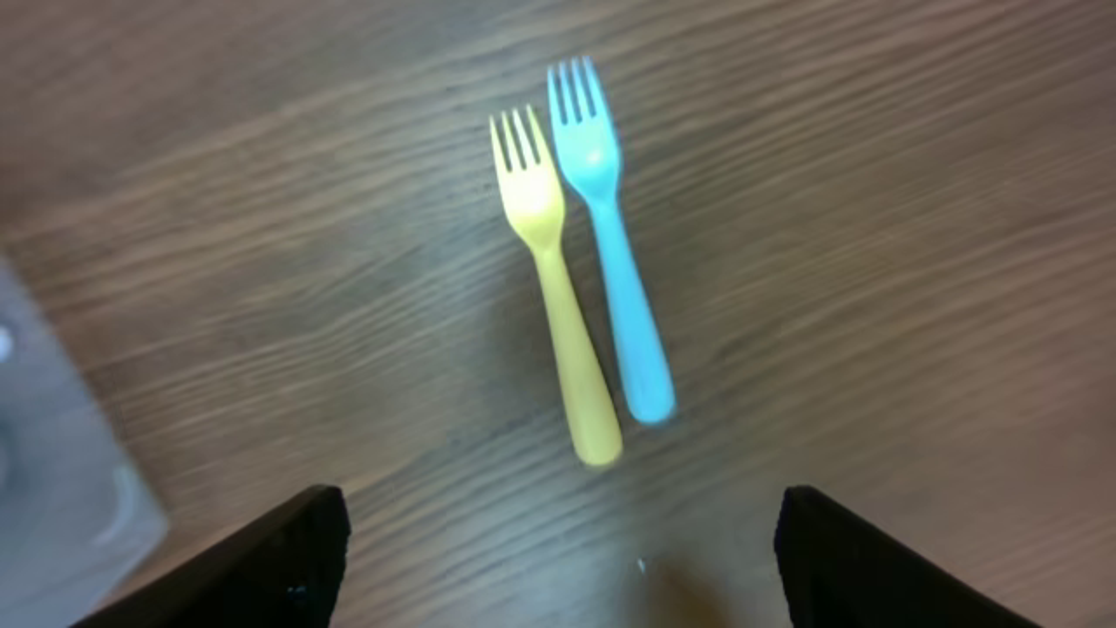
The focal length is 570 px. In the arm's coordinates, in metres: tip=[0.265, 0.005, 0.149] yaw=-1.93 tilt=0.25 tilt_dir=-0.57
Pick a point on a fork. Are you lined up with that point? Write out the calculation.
Fork: at (532, 199)
Spot straight below the gripper: (535, 323)
Error right in the picture ~ -0.001 m
Error up in the picture ~ 0.055 m
Picture right, in the arm's axes = (cos(yaw), sin(yaw)) = (cos(-1.93), sin(-1.93)) = (-0.352, -0.936)
Picture up, in the arm's axes = (-sin(yaw), cos(yaw)) = (0.936, -0.352)
Move = error right * picture right + error up * picture up = -0.001 * (-0.352, -0.936) + 0.055 * (0.936, -0.352) = (0.052, -0.018) m
New position = tip + move = (0.265, 0.005) + (0.052, -0.018) = (0.317, -0.013) m
Distance to move = sqrt(0.052**2 + (-0.018)**2) = 0.055 m
Lined up (within 0.02 m)? 0.055 >= 0.02, so no
